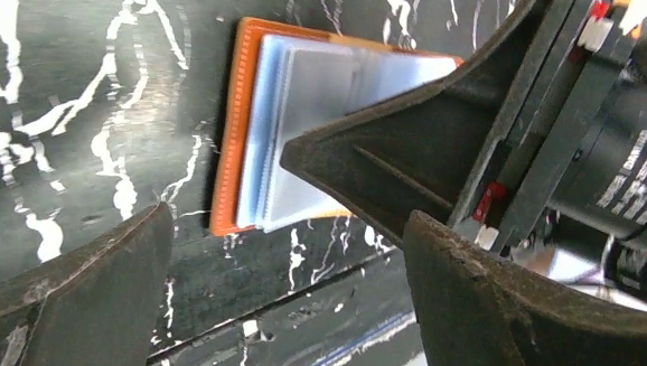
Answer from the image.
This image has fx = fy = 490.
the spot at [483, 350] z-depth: 9.0 centimetres
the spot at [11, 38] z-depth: 15.5 centimetres
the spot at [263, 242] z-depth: 26.8 centimetres
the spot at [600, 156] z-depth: 17.2 centimetres
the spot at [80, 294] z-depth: 8.4 centimetres
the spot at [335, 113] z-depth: 25.6 centimetres
